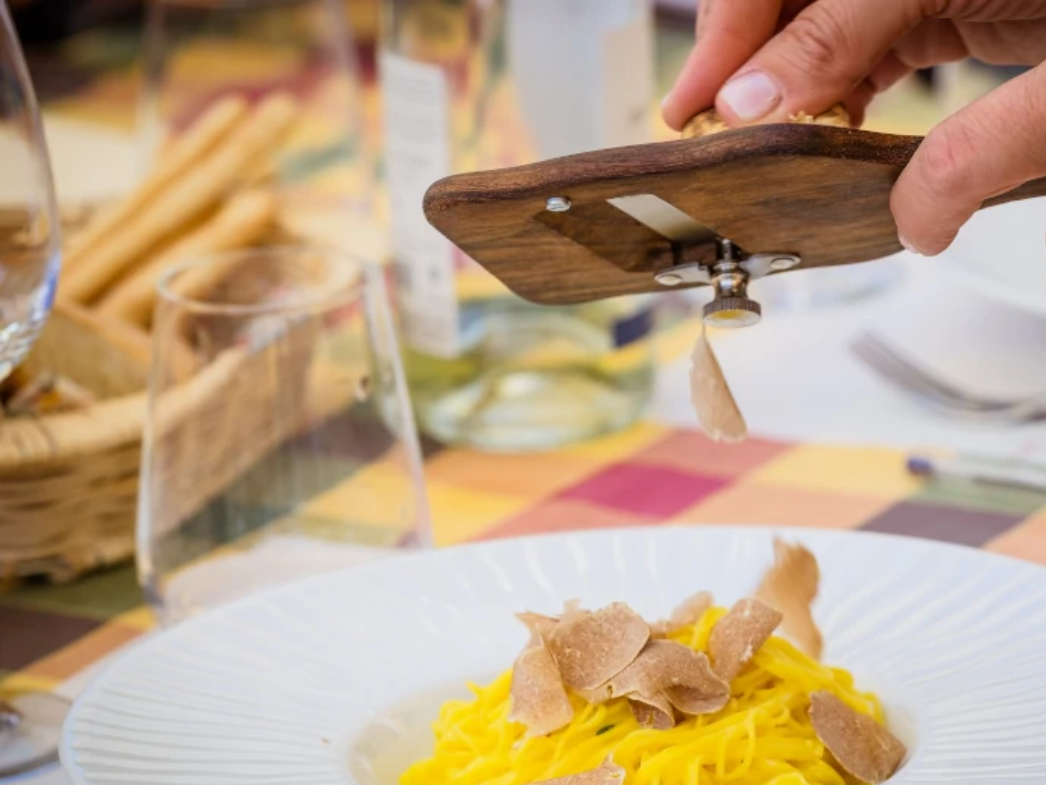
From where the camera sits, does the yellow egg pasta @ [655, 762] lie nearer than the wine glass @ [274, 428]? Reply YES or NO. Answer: YES
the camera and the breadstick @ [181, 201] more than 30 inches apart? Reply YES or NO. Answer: YES
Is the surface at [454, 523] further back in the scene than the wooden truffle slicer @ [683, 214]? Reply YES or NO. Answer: YES
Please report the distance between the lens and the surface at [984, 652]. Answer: I'd say 65.3 centimetres.
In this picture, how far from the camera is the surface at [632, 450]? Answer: 90.0 centimetres, roughly.
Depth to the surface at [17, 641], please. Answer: Roughly 74.8 centimetres.
